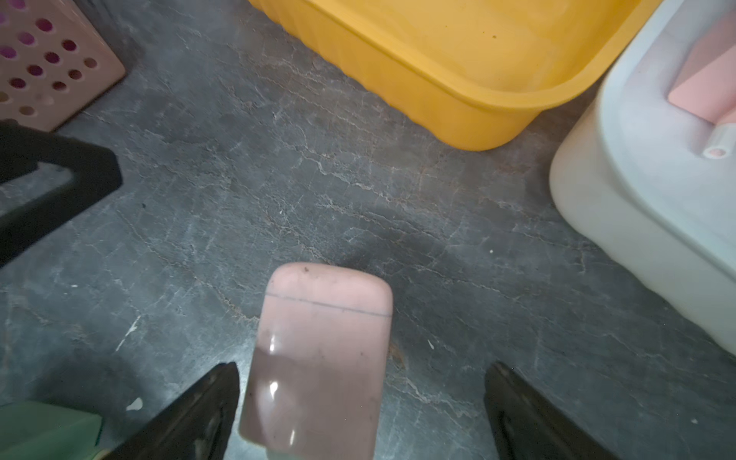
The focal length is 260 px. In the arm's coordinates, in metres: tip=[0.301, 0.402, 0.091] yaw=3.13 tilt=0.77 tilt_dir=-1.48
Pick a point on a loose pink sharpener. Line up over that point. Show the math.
Loose pink sharpener: at (318, 358)
Spot straight below the gripper: (361, 375)
Error right in the image ≈ -0.016 m
Error up in the image ≈ 0.005 m
Image right, in the arm's axes = (cos(yaw), sin(yaw)) = (cos(3.13), sin(3.13)) = (-1.000, 0.012)
Image up, in the arm's axes = (-sin(yaw), cos(yaw)) = (-0.012, -1.000)
Move = error right * image right + error up * image up = -0.016 * (-1.000, 0.012) + 0.005 * (-0.012, -1.000) = (0.016, -0.005) m
Target = tip + move = (0.301, 0.402) + (0.016, -0.005) = (0.317, 0.397) m
Length of the move = sqrt(0.016^2 + (-0.005)^2) = 0.017 m
Lined up already (within 0.02 m)? 0.017 < 0.02, so yes
